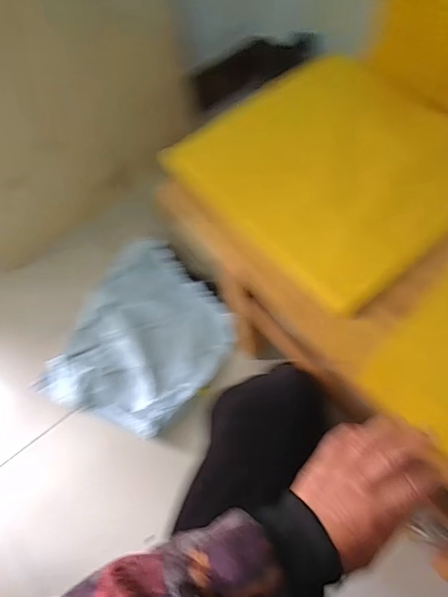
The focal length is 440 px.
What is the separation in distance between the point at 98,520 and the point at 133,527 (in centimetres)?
7.1

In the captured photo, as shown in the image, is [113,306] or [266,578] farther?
[113,306]

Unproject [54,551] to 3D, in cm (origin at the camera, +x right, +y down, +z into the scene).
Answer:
(-32.6, 48.9, 83.3)

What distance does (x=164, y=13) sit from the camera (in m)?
1.016

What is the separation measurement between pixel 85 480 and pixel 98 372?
0.730 feet

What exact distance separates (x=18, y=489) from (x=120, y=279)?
1.571ft

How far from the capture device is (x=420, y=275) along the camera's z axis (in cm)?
47.6

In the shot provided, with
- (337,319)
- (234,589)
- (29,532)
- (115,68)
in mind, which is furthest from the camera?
(115,68)

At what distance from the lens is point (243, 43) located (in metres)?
1.022

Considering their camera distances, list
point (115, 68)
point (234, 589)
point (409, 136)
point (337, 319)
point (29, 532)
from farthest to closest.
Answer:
point (115, 68)
point (29, 532)
point (409, 136)
point (337, 319)
point (234, 589)

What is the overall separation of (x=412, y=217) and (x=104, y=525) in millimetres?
799

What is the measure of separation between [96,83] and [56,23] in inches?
4.55

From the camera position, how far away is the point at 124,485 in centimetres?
89.9

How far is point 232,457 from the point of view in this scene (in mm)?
458

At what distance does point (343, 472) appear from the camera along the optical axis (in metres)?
0.323

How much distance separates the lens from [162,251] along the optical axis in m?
1.051

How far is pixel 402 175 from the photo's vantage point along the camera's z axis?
54.5 centimetres

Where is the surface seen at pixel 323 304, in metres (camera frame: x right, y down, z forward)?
(0.108, 0.008, 0.474)

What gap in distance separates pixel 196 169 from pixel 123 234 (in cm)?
63.4

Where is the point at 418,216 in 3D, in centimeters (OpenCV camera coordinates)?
(22.4, -9.2, 50.9)

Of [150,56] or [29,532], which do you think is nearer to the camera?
[29,532]

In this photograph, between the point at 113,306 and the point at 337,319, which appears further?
the point at 113,306

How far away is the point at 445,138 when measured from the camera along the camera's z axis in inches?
21.76
